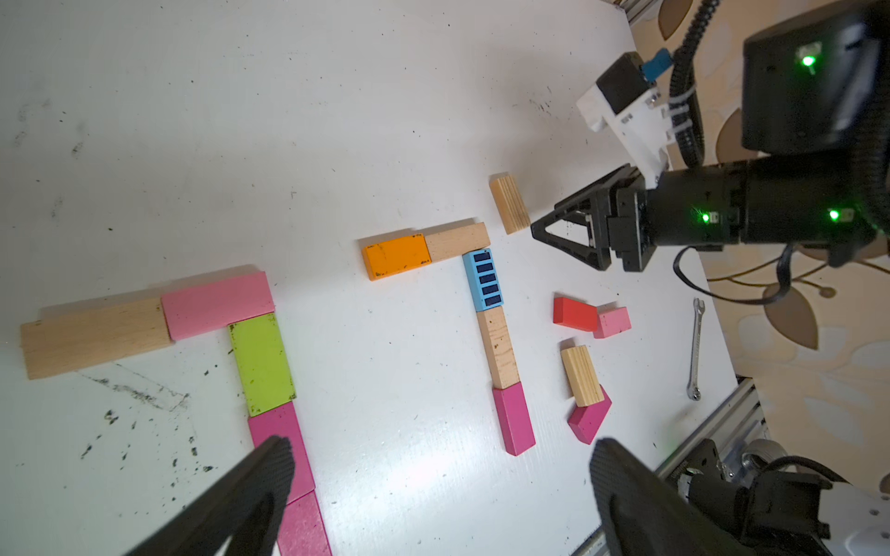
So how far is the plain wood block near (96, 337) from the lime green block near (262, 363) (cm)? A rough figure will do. About 9 centimeters.
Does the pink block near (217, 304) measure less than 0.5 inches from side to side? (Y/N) N
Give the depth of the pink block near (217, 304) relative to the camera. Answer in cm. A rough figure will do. Depth: 21 centimeters.
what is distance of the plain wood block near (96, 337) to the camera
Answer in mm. Its depth is about 180 millimeters.
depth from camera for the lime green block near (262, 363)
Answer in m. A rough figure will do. That's 0.21 meters.
